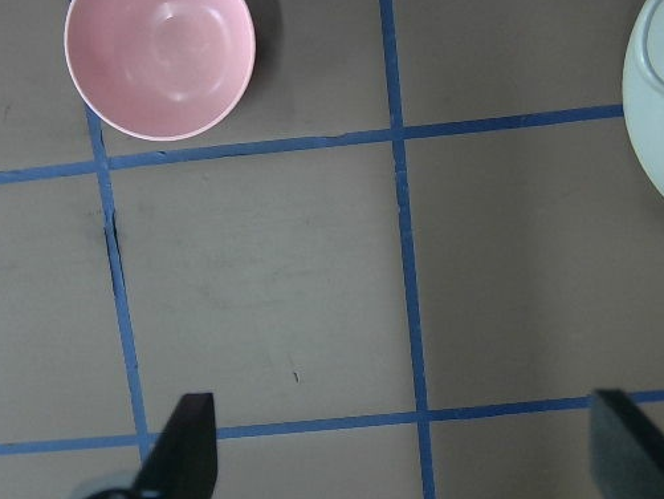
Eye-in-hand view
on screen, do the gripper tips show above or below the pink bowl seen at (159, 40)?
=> below
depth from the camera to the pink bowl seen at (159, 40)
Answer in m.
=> 0.474
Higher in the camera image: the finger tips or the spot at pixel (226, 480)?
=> the finger tips
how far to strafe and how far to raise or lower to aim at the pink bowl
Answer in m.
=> left: 0.161, then up: 0.135
